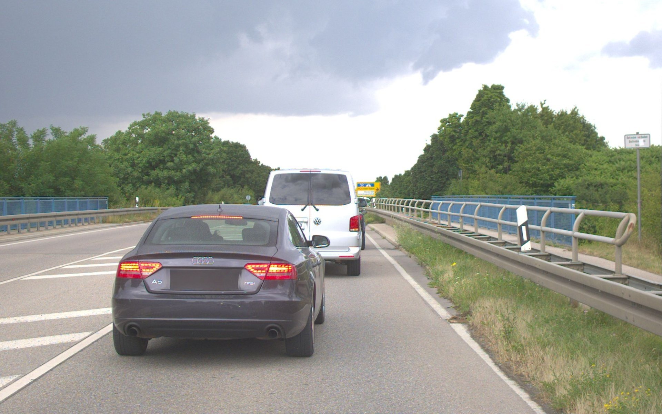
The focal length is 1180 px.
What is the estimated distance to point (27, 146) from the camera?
58528 mm

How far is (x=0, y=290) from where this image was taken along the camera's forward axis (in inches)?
710

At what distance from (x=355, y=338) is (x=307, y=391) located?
3305 mm

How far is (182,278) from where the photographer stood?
10001 millimetres

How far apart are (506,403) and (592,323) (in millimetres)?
2667

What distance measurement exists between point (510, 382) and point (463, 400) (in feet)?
3.46

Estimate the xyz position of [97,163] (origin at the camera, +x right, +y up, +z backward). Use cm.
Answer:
(-1147, 195, -5856)

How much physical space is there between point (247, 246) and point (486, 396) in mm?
2636

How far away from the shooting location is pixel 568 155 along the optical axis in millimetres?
60715

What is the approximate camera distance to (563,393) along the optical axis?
27.8 feet

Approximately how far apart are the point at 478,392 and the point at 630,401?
6.03 ft

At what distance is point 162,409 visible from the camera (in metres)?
8.37

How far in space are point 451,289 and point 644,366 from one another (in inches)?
355

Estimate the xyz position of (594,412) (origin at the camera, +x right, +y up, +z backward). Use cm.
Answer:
(174, -136, -772)

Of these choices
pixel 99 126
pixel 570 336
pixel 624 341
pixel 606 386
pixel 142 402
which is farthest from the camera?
pixel 99 126

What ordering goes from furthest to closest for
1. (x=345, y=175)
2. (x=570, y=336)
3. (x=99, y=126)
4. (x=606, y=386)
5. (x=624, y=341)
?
(x=99, y=126) → (x=345, y=175) → (x=570, y=336) → (x=624, y=341) → (x=606, y=386)

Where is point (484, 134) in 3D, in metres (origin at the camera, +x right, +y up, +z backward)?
(8.58, 3.75, -65.01)

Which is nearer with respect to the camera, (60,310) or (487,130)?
(60,310)

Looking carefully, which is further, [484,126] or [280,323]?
[484,126]

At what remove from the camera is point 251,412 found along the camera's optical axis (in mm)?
8232

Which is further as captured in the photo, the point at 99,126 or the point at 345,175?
the point at 99,126

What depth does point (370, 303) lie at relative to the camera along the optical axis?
1639 cm

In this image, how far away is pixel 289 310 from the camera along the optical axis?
392 inches
